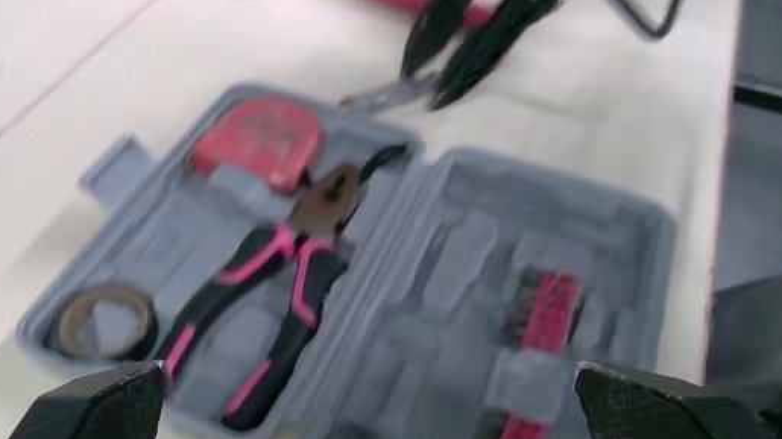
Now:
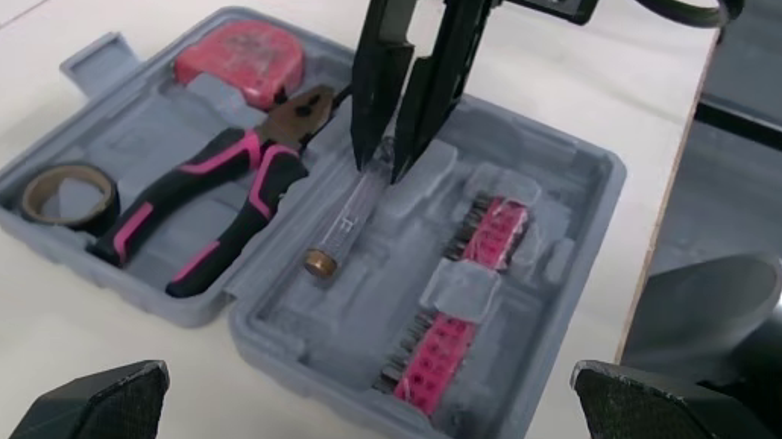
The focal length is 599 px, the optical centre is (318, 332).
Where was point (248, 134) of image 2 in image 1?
[279, 232]
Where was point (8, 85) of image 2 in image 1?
[22, 198]
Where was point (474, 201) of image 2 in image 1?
[522, 277]
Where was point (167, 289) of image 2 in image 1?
[223, 420]
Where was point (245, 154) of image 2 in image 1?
[279, 254]
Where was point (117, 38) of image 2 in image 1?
[132, 140]
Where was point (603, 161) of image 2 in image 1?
[649, 216]
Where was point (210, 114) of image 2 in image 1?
[236, 211]
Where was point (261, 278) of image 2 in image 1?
[321, 400]
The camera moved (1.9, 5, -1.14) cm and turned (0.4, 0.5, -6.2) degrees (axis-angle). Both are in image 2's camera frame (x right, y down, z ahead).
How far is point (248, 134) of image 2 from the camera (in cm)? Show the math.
Same point in image 1: (279, 232)
Lens distortion: small
Without the rotation = (279, 232) rotated by (-0.4, -0.5, 6.2) degrees = (285, 232)
Disparity in y = 232 − 134 = 98 px
Pixels from centre = 232 − 332 = -100 px
Depth = (focal length × move down − pixels from centre × move ahead) / disparity = (599 × 5 − (-100) × (-1.14)) / 98 = (2995 − 114) / 98 = 2881 / 98 = 29.4 cm
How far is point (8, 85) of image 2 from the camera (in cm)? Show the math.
Same point in image 1: (22, 198)
Lens distortion: small
Without the rotation = (22, 198) rotated by (-0.4, -0.5, 6.2) degrees = (32, 170)
Disparity in y = 170 − 85 = 85 px
Pixels from centre = 170 − 332 = -162 px
Depth = (focal length × move down − pixels from centre × move ahead) / disparity = (599 × 5 − (-162) × (-1.14)) / 85 = (2995 − 184.68) / 85 = 2810.32 / 85 = 33.1 cm
